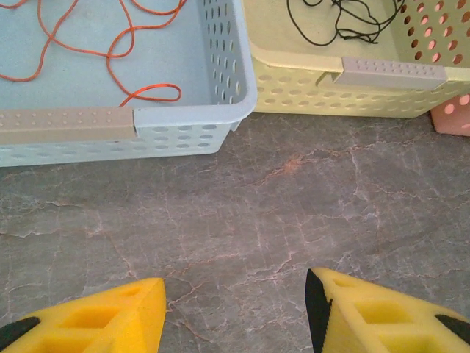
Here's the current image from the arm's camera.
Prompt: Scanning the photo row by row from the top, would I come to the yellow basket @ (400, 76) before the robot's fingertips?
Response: Yes.

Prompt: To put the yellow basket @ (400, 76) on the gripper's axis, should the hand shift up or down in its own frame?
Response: Shift up.

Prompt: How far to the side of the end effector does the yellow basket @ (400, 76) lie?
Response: Maybe 10.7 cm to the right.

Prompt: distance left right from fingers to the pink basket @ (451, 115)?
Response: Roughly 20.1 cm to the right.

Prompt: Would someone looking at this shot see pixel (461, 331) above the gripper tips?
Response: No.

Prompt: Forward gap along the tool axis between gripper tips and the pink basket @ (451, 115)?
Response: I'd say 19.9 cm.

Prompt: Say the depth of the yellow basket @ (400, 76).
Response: Depth: 18.6 cm.

